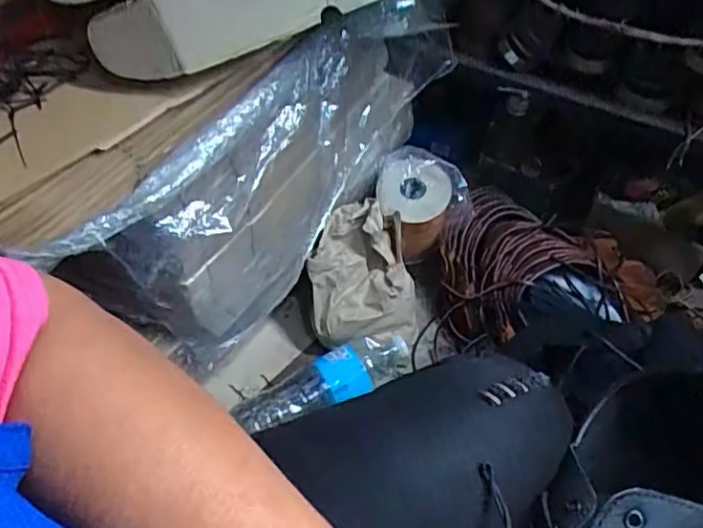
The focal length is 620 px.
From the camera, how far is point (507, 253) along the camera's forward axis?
0.826 meters

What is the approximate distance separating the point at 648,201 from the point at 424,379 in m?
0.582

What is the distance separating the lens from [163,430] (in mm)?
232

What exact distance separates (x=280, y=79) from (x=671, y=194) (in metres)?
0.595

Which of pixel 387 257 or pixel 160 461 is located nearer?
pixel 160 461

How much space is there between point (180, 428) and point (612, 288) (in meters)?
0.712

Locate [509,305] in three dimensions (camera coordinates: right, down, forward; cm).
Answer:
(21.1, 5.5, 81.7)

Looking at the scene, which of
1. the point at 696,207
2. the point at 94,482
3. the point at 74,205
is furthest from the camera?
the point at 696,207

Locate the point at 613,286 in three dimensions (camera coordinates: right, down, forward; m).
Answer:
(0.348, 0.030, 0.813)

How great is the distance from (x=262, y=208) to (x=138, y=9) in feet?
0.742

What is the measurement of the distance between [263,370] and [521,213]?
422 mm

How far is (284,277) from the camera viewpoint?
650mm

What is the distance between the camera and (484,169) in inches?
35.88

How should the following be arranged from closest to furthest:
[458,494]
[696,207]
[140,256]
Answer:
[458,494]
[140,256]
[696,207]

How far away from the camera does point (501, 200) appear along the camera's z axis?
0.862m

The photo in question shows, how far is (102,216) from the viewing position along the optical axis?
0.449 m

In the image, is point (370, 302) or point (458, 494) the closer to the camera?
point (458, 494)

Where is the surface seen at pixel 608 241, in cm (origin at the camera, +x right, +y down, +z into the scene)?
(34.6, -3.1, 82.4)

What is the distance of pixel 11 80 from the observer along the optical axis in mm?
511

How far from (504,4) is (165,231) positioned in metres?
0.442

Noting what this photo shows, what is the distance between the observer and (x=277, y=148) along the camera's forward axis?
0.552 metres

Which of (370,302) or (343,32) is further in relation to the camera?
(370,302)

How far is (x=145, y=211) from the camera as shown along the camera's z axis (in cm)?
48.3
